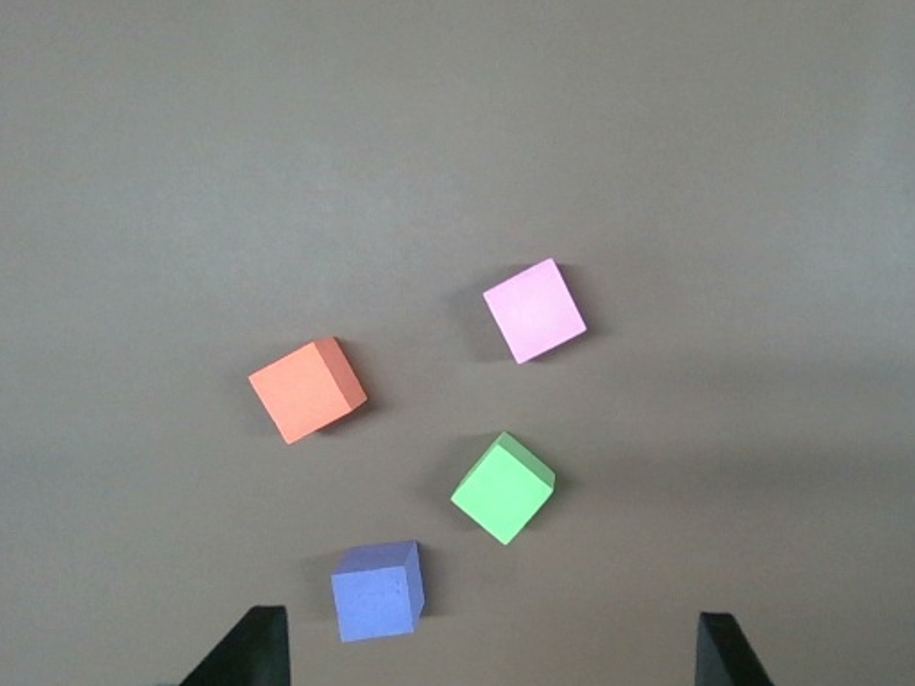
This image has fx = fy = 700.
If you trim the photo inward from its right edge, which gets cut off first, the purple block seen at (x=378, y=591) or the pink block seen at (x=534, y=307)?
The pink block
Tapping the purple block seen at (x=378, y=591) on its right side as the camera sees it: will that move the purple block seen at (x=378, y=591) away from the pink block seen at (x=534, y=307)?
Yes
